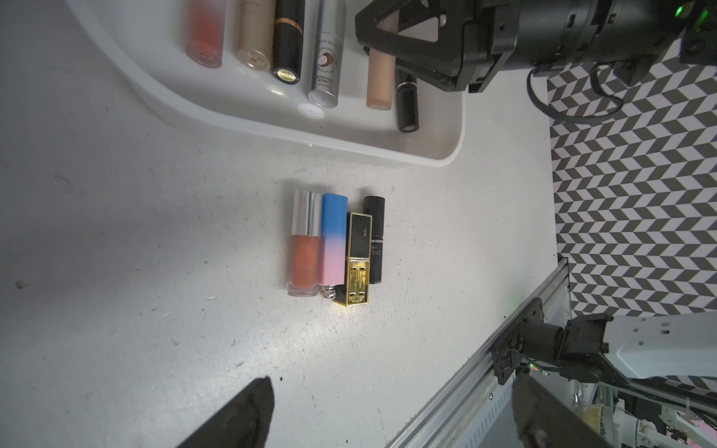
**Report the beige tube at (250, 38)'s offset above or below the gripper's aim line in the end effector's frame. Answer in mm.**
up 126 mm

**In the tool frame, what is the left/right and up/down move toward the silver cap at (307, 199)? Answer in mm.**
left 57 mm, then up 25 mm

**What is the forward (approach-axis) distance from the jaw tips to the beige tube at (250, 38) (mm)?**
149 mm

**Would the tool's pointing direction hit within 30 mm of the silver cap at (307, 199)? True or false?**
false

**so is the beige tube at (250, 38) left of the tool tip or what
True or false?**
true

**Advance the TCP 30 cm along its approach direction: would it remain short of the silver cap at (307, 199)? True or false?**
false

